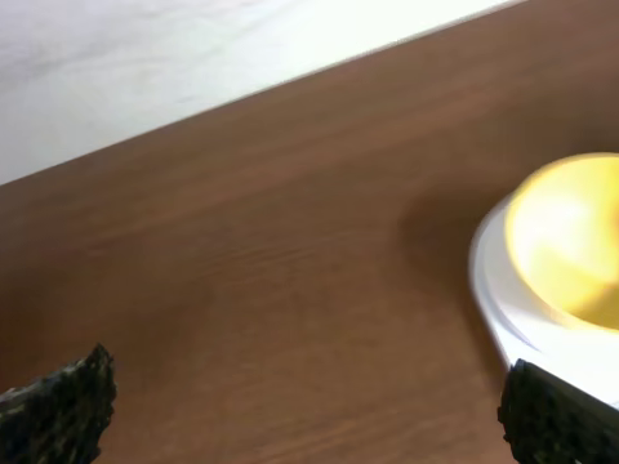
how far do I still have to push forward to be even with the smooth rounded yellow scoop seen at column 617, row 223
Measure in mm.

About 191 millimetres, forward only.

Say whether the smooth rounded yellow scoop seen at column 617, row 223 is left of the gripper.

no

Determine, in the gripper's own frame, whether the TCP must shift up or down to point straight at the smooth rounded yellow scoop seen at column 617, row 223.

Move the gripper down.

